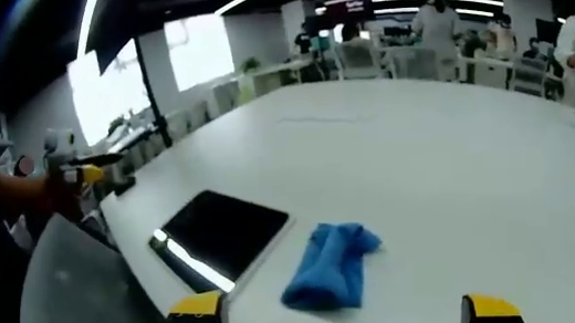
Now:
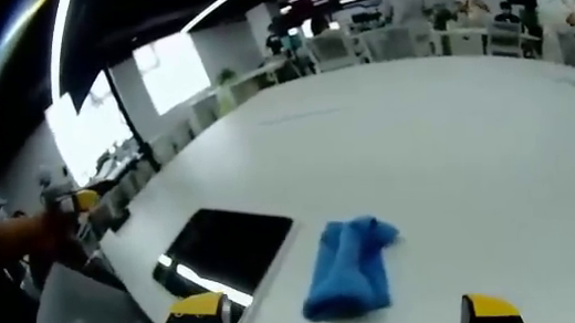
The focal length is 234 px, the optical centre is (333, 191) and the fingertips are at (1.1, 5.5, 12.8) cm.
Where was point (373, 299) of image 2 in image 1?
[347, 298]
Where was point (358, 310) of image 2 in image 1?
[332, 305]
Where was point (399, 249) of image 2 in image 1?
[379, 258]
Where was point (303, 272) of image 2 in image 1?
[289, 263]
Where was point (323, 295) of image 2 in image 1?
[303, 285]
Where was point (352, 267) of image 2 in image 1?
[334, 266]
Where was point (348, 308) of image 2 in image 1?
[324, 301]
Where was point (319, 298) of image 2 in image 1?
[298, 287]
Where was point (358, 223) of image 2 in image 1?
[346, 229]
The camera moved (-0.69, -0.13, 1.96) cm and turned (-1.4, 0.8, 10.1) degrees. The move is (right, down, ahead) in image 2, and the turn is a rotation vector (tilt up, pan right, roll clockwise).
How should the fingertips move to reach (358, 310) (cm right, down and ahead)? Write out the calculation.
Same point in image 1: (332, 305)
Lens distortion: too large to triangulate
Estimated depth: about 17.5 cm
Right of the camera: about 2.1 cm
Down from the camera: about 9.8 cm
Offset = (right, down, depth) - fingertips = (2.1, 9.8, 17.5) - (1.1, 5.5, 12.8) = (1.0, 4.3, 4.7) cm
Between the fingers? no
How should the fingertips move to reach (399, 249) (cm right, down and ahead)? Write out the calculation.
Same point in image 1: (379, 258)
Lens distortion: too large to triangulate
Estimated depth: about 21.7 cm
Right of the camera: about 6.5 cm
Down from the camera: about 5.6 cm
Offset = (right, down, depth) - fingertips = (6.5, 5.6, 21.7) - (1.1, 5.5, 12.8) = (5.4, 0.1, 8.9) cm
Between the fingers? no
